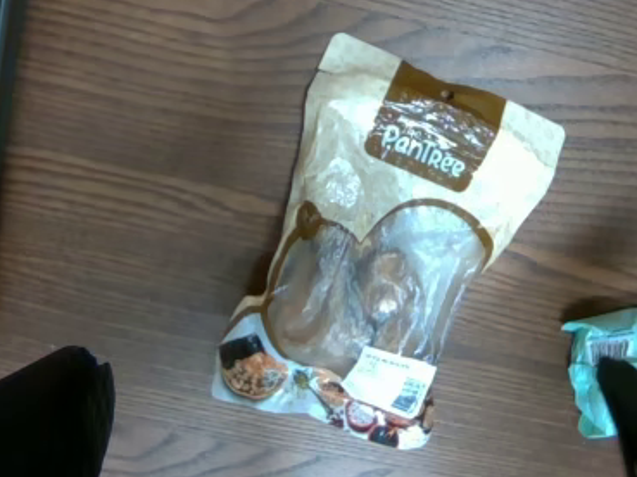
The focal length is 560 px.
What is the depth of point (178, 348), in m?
0.35
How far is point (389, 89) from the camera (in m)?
0.33
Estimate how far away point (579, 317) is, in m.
0.37
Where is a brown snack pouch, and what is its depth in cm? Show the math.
Pixel: (427, 156)
Opposite edges: (316, 417), (450, 85)
Size in pixels = sqrt((450 - 316)^2 + (417 - 85)^2) = 358 px
True size ≈ 21.4 cm
Depth = focal length * true size / size in pixels = 560 * 21.4 / 358 = 33.5 cm
